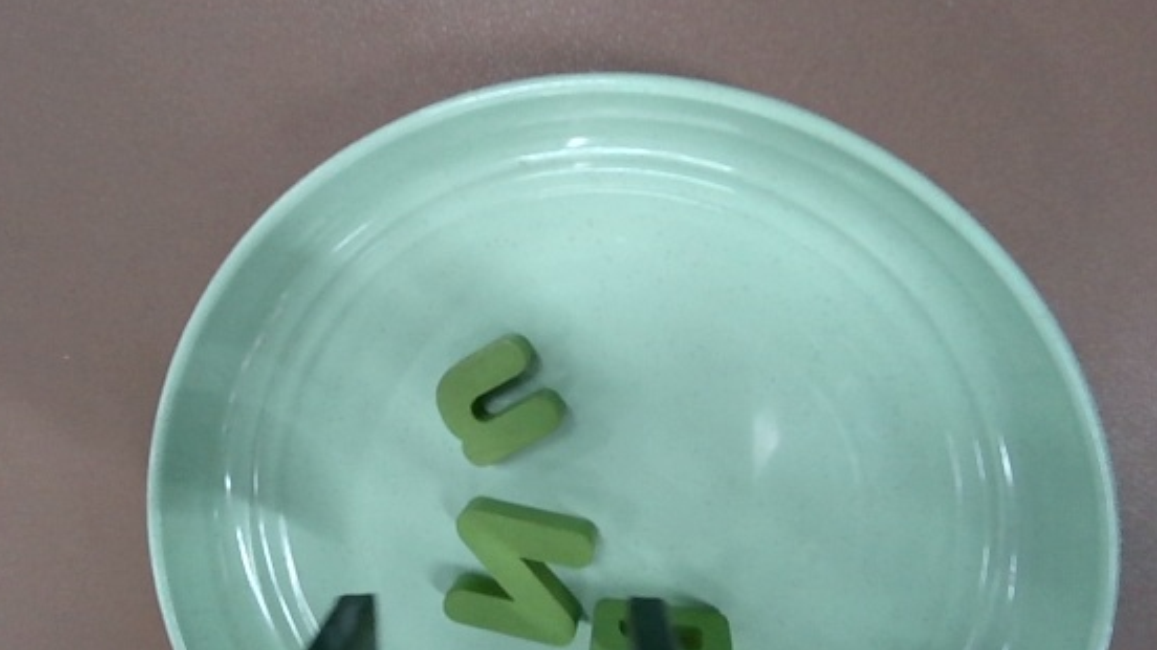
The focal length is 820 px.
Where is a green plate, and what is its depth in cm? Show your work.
Pixel: (921, 311)
Opposite edges: (148, 502), (1100, 419)
Apparent size = √((1100 − 148)² + (502 − 419)²) = 956 px
Actual size ≈ 19.2 cm
Depth = focal length × actual size ÷ apparent size = 820 × 19.2 ÷ 956 = 16.5 cm
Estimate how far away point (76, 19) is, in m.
0.184
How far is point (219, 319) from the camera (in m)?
0.170
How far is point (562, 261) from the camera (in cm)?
17.5
